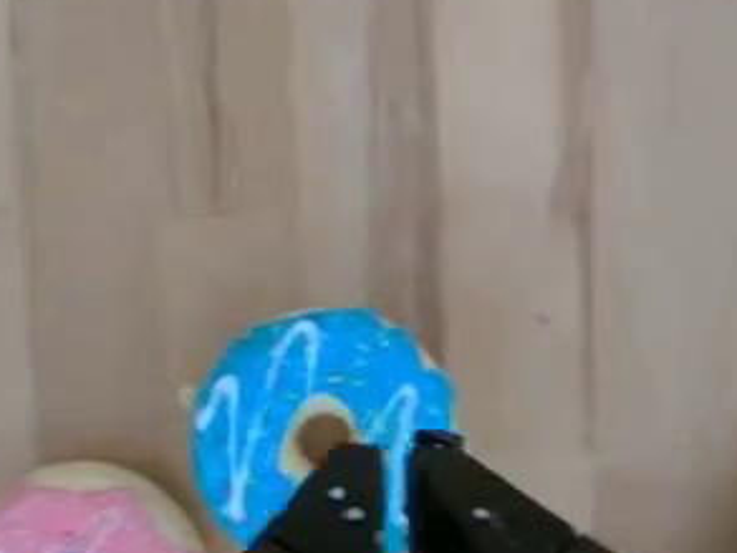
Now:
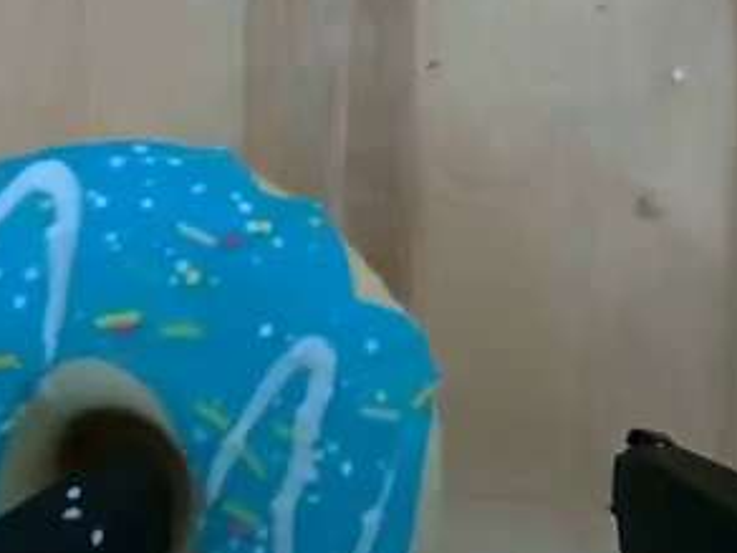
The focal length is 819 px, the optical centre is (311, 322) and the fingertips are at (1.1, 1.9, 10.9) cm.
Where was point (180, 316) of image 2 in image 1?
[358, 377]
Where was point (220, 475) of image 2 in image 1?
[371, 436]
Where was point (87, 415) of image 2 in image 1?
[316, 415]
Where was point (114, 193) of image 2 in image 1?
[331, 333]
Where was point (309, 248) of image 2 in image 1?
[404, 350]
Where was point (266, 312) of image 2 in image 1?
[389, 375]
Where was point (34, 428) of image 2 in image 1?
[297, 421]
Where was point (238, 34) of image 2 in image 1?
[365, 252]
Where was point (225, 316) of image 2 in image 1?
[375, 377]
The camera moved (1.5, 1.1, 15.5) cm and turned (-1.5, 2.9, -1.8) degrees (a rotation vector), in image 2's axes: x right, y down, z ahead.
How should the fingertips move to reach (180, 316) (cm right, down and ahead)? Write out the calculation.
Match in image 1: (358, 377)
Lens distortion: small
With the camera's turn undone = (358, 377) rotated by (1.5, -2.9, 1.8) degrees = (315, 356)
Disparity in x = 315 − 180 = 135 px
Pixels from centre = 315 − 311 = 4 px
Depth = (focal length × move right − pixels from centre × move ahead) / disparity = (819 × 1.5 − 4 × 15.5) / 135 = (1228.5 − 62) / 135 = 1166.5 / 135 = 8.6 cm
Right of the camera = (x − centre x) × depth / focal length = (180 − 311) × 8.6 / 819 = -1.4 cm
Down from the camera = (y − centre y) × depth / focal length = (316 − 322) × 8.6 / 819 = -0.1 cm
Offset = (right, down, depth) − fingertips = (-1.4, -0.1, 8.6) − (1.1, 1.9, 10.9) = (-2.5, -2.0, -2.3) cm
If I closed now, would that point be between the fingertips? no
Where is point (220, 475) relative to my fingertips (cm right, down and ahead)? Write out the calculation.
Match in image 1: (371, 436)
Lens distortion: small
With the camera's turn undone = (371, 436) rotated by (1.5, -2.9, 1.8) degrees = (326, 415)
Disparity in x = 326 − 220 = 106 px
Pixels from centre = 326 − 311 = 15 px
Depth = (focal length × move right − pixels from centre × move ahead) / disparity = (819 × 1.5 − 15 × 15.5) / 106 = (1228.5 − 232.5) / 106 = 996 / 106 = 9.4 cm
Right of the camera = (x − centre x) × depth / focal length = (220 − 311) × 9.4 / 819 = -1.0 cm
Down from the camera = (y − centre y) × depth / focal length = (475 − 322) × 9.4 / 819 = 1.8 cm
Offset = (right, down, depth) − fingertips = (-1.0, 1.8, 9.4) − (1.1, 1.9, 10.9) = (-2.1, -0.1, -1.5) cm
If I closed now, would that point be between the fingertips? maybe
